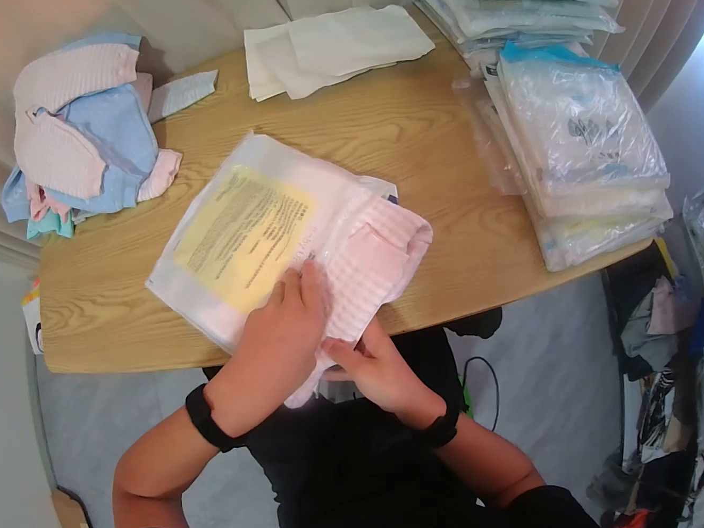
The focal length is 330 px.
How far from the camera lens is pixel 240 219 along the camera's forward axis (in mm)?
413

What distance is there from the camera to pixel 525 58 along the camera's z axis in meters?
0.382

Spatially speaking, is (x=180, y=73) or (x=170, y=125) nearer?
(x=170, y=125)

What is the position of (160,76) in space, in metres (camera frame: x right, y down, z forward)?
(-0.415, -0.413, 0.540)

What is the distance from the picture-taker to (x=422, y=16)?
503 millimetres

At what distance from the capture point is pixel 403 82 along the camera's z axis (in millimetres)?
453

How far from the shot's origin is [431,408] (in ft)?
0.992

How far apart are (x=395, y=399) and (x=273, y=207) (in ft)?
0.922

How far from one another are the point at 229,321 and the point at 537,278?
404 millimetres

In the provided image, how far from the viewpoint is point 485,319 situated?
1.800ft

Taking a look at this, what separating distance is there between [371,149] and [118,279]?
1.504 feet

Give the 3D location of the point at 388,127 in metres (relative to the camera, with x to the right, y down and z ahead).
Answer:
(0.058, -0.198, 0.448)

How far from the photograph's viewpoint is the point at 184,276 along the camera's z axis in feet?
1.310

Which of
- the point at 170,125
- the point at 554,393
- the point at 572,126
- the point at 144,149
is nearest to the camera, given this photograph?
the point at 572,126

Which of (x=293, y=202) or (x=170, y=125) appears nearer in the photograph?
(x=293, y=202)

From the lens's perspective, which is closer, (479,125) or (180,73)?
(479,125)

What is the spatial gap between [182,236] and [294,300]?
0.217 metres

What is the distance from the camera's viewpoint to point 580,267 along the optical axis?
379 mm

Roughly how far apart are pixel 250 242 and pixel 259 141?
0.154m

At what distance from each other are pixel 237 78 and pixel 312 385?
1.767 feet

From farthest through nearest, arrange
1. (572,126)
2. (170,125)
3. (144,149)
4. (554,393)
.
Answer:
(554,393) → (170,125) → (144,149) → (572,126)

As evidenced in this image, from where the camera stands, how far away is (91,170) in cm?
38.7

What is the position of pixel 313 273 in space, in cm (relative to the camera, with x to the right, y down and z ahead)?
(-4.2, 1.0, 35.8)
